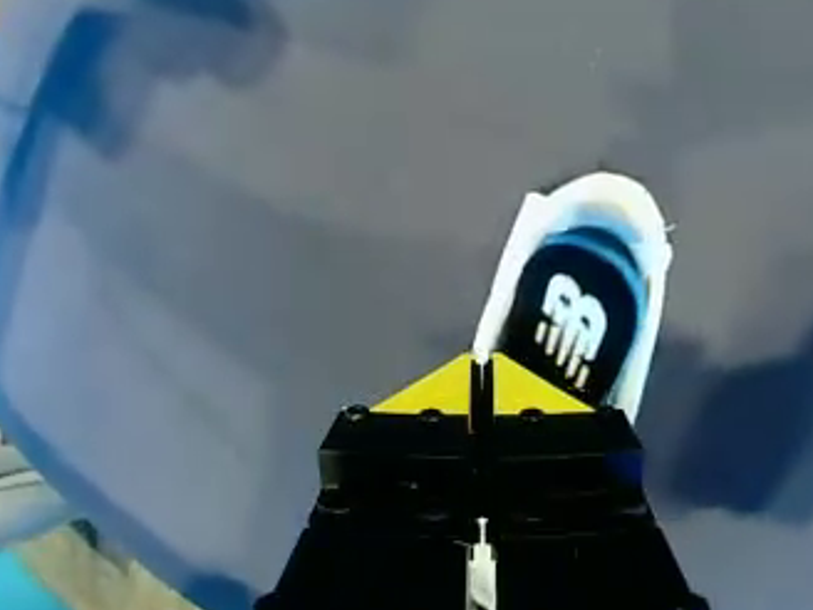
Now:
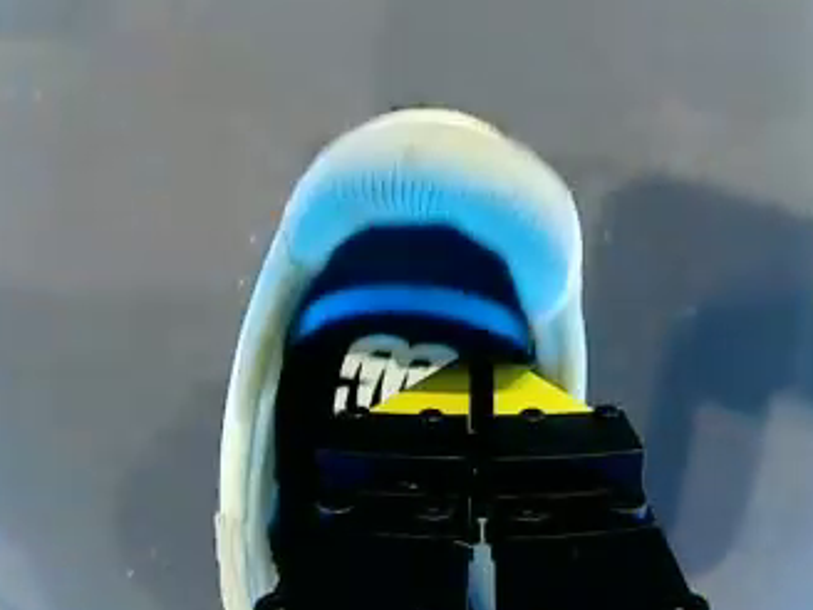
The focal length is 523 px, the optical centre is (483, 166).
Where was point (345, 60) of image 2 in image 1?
[572, 117]
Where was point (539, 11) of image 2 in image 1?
[699, 100]
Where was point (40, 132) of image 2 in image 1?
[357, 124]
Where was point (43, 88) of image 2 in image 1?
[359, 95]
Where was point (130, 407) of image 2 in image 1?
[392, 303]
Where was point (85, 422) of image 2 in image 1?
[355, 308]
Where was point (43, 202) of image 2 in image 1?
[355, 169]
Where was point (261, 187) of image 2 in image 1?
[509, 186]
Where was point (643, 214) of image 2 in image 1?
[738, 246]
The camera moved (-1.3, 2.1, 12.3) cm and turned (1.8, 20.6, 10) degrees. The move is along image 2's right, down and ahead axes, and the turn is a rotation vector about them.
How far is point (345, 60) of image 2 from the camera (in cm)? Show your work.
Same point in image 1: (572, 117)
Lens distortion: small
With the camera's turn undone = (572, 117) rotated by (-1.8, -20.6, -10) degrees = (374, 135)
Parallax in y = 135 - 60 = 75 px
Pixels from centre = 135 - 166 = -31 px
Depth = (focal length * move down - pixels from centre * move ahead) / parallax = (523 * 2.1 - (-31) * 12.3) / 75 = (1098.3 - (-381.3)) / 75 = 1479.6 / 75 = 19.7 cm
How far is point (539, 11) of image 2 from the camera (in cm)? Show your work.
Same point in image 1: (699, 100)
Lens distortion: too large to triangulate
Estimated depth: about 21.3 cm
